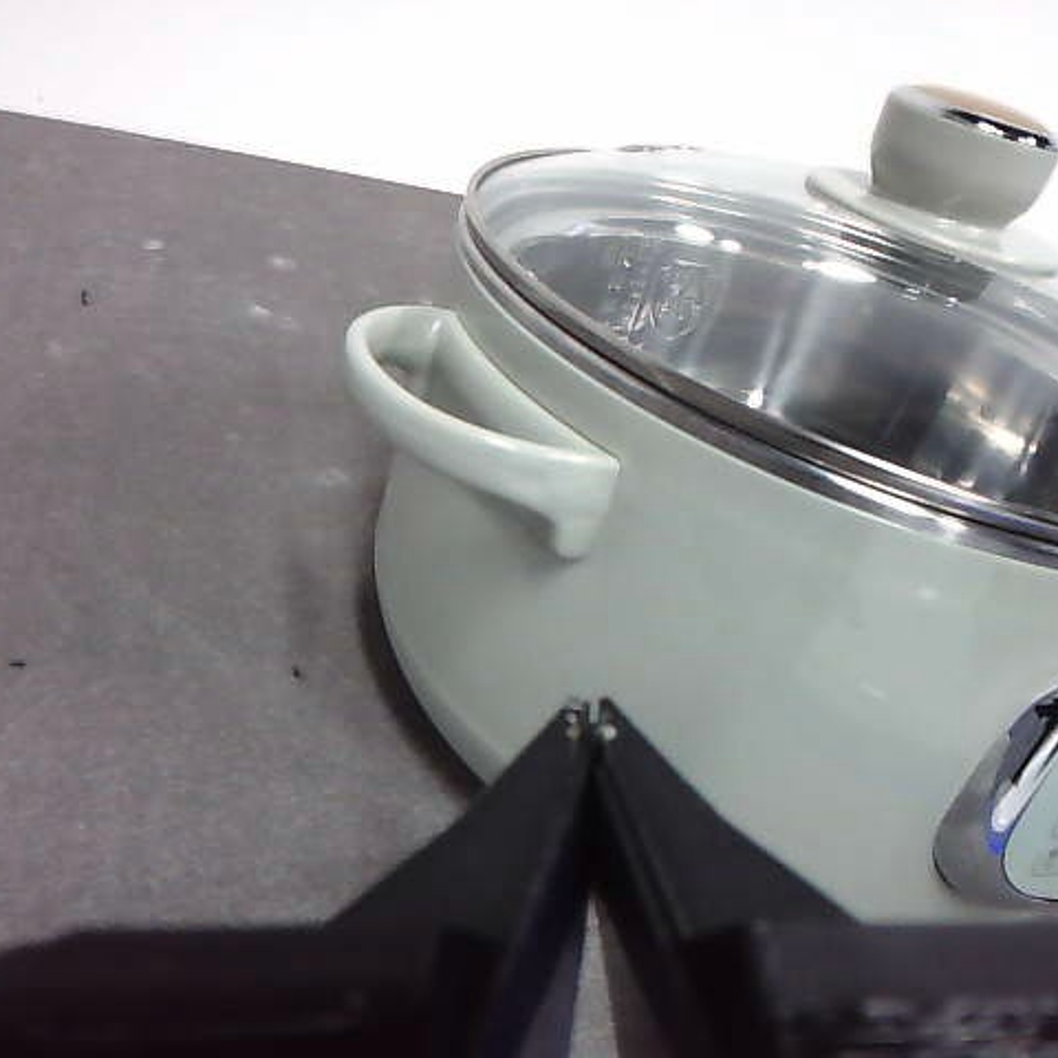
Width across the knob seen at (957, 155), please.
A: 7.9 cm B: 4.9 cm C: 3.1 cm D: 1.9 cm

C

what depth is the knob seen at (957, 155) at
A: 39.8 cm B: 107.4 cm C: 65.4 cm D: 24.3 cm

D

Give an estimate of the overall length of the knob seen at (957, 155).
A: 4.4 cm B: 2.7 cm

A

